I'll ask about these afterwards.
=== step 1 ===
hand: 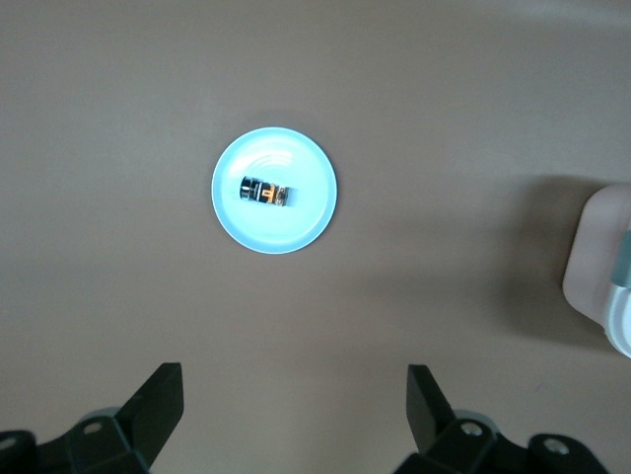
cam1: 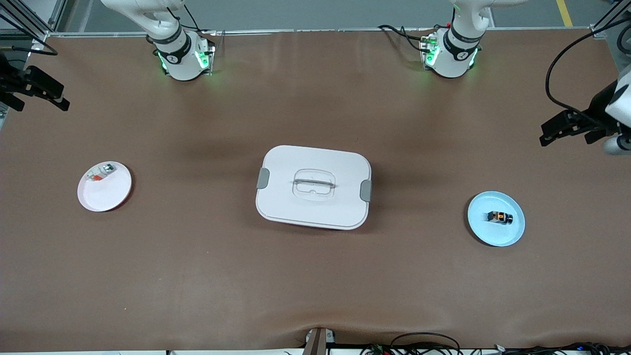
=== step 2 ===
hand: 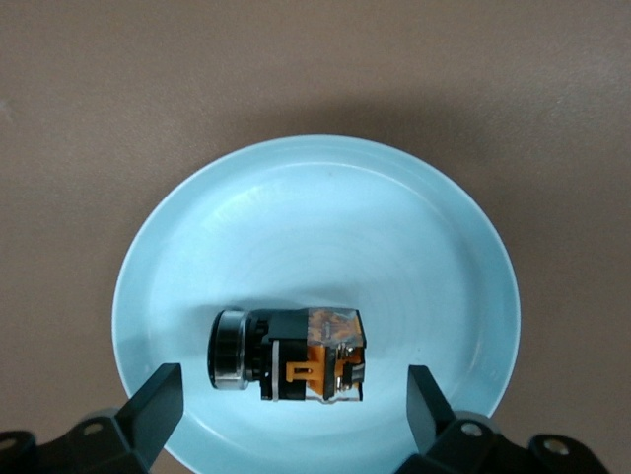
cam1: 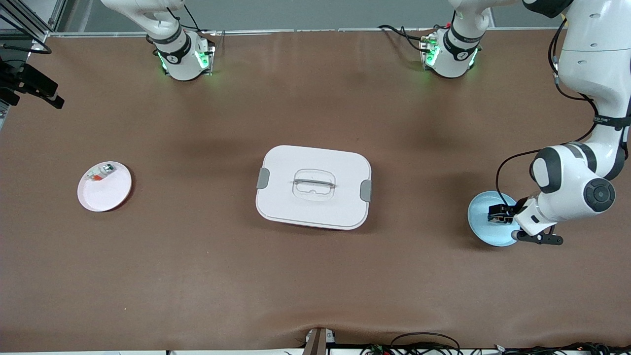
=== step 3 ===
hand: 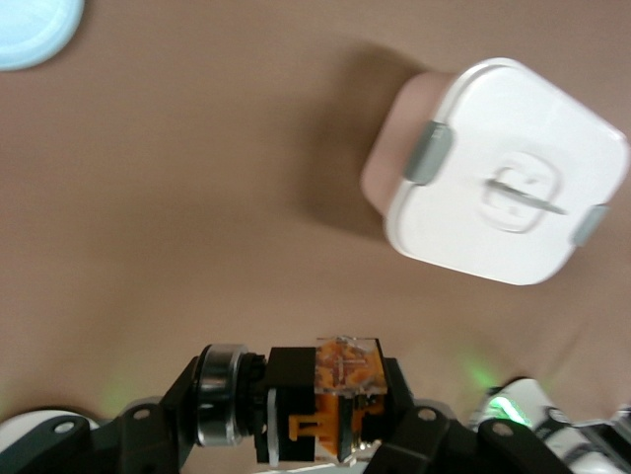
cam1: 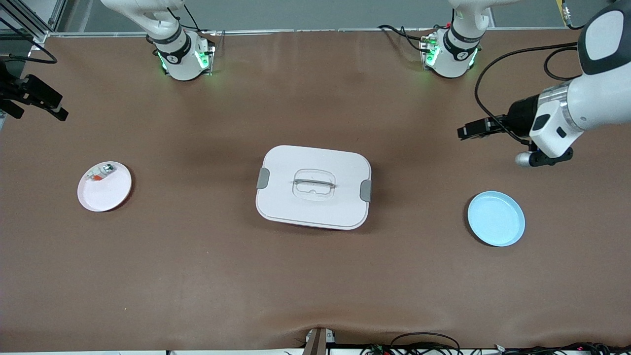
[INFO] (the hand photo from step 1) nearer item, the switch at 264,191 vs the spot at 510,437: The switch at 264,191
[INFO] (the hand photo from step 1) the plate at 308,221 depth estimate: 58.2 cm
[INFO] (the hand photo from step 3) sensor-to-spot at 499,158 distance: 43.6 cm
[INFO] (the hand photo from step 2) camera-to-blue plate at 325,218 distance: 17.4 cm
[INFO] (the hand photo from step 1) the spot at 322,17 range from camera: 54.3 cm
